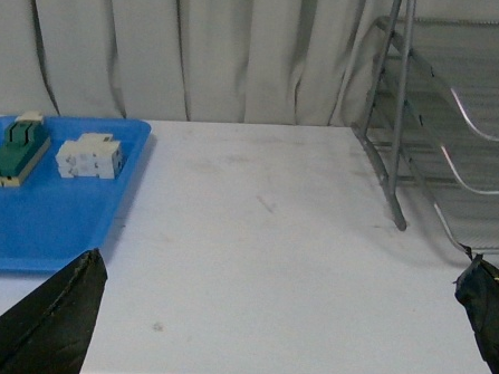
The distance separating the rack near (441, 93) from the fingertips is 39 centimeters.
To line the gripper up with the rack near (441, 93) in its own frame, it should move 19 centimeters to the right and 9 centimeters down.
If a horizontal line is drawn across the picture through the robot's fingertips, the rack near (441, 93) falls above it.
